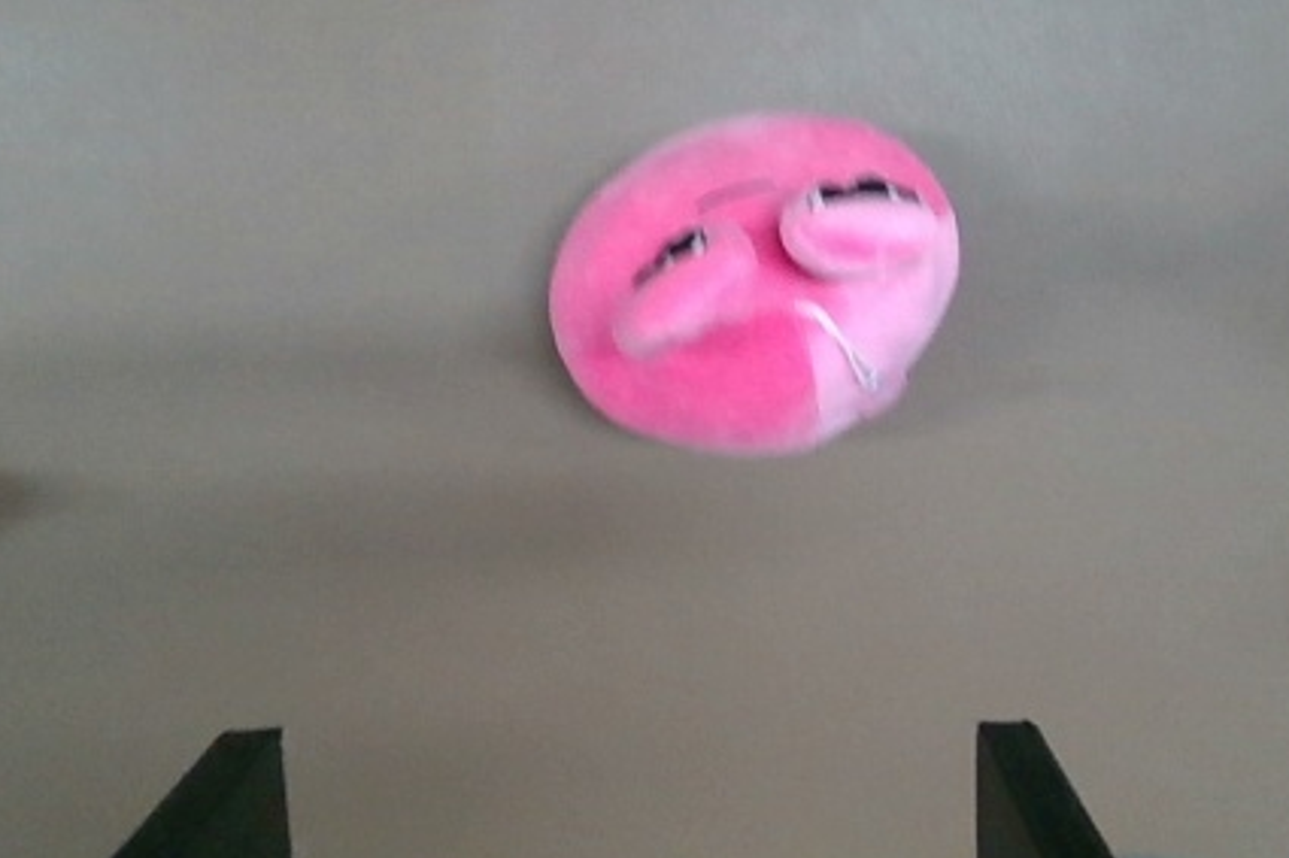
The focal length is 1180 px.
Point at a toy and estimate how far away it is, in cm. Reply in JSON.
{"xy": [735, 310], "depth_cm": 49.8}
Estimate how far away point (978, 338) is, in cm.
61.9
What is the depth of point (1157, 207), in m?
0.608
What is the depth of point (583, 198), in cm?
61.3
